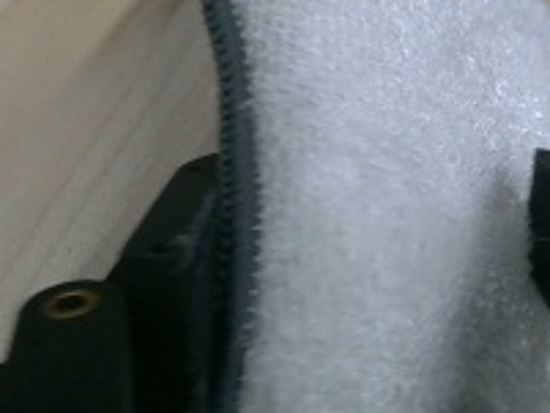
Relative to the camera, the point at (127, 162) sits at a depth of 13.0 cm.
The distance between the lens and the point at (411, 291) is 9.3 cm.
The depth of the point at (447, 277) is 9.5 cm.
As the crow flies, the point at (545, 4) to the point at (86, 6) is 11.7 cm.
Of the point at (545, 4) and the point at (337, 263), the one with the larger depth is the point at (545, 4).
